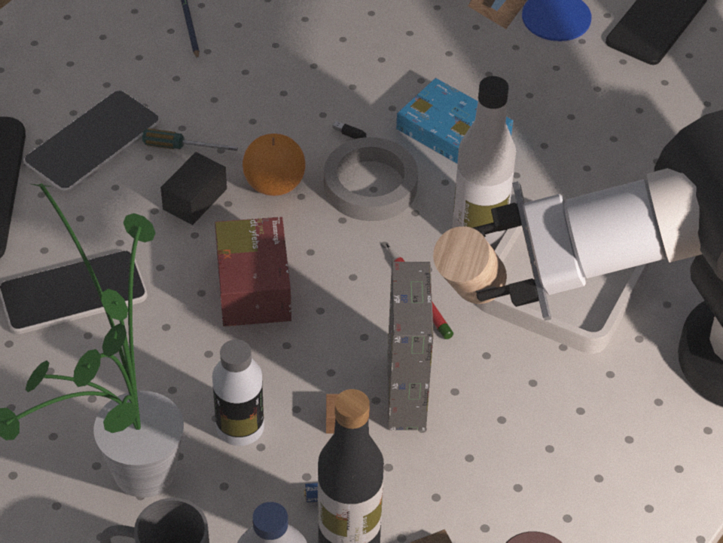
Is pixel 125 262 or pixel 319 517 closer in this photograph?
pixel 319 517

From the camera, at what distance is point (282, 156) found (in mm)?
1989

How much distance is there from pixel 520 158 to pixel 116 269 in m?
0.480

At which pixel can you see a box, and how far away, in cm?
[410, 345], 172.5 cm

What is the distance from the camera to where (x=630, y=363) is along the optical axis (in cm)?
189.4

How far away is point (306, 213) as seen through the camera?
2.019m

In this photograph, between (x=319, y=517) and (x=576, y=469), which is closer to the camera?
(x=319, y=517)

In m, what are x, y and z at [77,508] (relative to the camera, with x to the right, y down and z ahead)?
(-0.277, 0.232, 1.771)

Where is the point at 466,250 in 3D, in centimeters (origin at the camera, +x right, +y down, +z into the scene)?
(8.9, -1.8, 154.1)

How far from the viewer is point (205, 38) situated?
2.194 metres

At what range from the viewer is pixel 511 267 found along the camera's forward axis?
197.0cm

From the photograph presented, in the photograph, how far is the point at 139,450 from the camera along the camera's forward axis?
1.722 m

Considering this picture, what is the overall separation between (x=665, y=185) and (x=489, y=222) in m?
0.436

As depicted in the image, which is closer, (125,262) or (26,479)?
(26,479)

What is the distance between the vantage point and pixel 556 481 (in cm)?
180.0

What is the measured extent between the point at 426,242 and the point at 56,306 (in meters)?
0.408

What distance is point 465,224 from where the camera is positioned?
1951 millimetres

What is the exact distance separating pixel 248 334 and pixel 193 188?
18.7 cm
